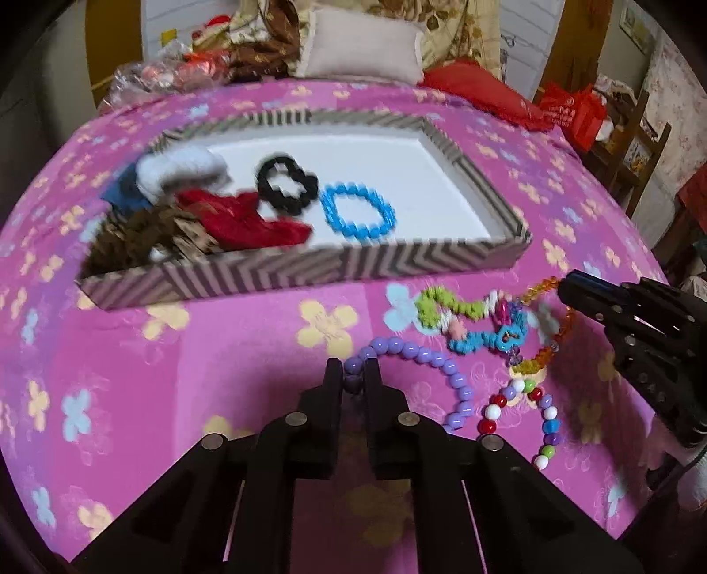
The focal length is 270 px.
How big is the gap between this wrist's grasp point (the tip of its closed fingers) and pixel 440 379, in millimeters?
54

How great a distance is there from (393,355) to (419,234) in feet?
0.341

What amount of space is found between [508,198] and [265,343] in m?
0.302

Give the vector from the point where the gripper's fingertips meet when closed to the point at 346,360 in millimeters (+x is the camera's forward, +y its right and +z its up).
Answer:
(14, -4, 0)

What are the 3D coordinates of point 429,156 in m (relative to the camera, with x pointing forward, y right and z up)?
(0.290, 0.091, 0.169)

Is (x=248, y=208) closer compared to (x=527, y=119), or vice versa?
(x=248, y=208)

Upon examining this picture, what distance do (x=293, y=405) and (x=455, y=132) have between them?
45.6cm

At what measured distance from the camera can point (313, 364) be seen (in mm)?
144

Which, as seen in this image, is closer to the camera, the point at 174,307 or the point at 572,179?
the point at 174,307

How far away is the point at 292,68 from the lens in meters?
0.602

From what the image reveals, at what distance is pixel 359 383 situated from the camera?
13.4 cm

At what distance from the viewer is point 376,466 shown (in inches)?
2.45

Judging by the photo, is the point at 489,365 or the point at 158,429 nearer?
the point at 158,429

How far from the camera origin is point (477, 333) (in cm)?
16.0

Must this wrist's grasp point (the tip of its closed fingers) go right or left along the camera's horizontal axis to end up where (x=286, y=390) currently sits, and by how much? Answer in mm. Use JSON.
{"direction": "left", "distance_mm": 35}

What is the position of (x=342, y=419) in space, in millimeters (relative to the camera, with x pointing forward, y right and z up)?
(129, -6, -63)

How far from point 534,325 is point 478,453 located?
0.156 m

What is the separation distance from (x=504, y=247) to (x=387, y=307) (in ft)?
0.315

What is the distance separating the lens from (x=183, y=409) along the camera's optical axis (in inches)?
4.63

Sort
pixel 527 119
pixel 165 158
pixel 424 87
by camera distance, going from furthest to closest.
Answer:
1. pixel 424 87
2. pixel 527 119
3. pixel 165 158

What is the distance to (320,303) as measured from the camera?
16.5cm

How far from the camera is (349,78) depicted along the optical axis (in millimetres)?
629

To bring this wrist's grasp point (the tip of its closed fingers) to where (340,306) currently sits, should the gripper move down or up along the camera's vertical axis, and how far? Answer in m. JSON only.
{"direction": "up", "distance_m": 0.029}

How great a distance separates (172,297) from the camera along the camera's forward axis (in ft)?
0.472

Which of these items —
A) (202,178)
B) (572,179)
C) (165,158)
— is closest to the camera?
(165,158)

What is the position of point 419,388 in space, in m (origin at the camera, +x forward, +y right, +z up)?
(0.142, 0.036, -0.051)

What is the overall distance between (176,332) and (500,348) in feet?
0.669
